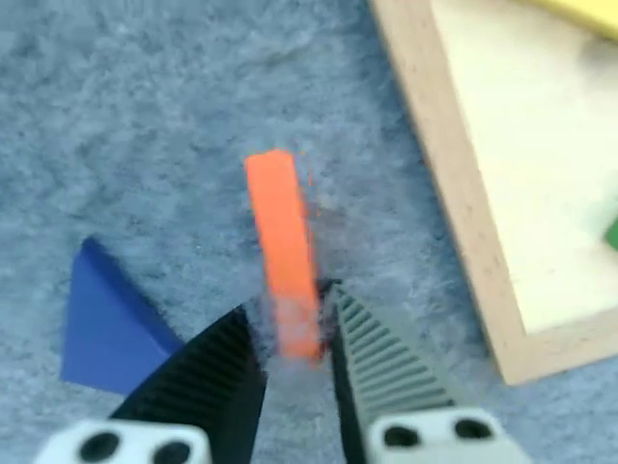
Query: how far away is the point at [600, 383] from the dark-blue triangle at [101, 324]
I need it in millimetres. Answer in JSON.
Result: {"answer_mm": 146}
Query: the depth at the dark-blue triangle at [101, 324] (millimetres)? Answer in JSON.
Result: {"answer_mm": 111}
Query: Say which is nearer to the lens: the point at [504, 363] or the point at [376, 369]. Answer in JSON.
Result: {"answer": "point at [376, 369]"}
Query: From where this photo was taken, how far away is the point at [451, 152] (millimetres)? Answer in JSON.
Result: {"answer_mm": 89}
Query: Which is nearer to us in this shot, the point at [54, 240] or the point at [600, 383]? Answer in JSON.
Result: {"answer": "point at [54, 240]"}
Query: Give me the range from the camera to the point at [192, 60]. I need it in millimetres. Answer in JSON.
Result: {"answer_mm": 88}
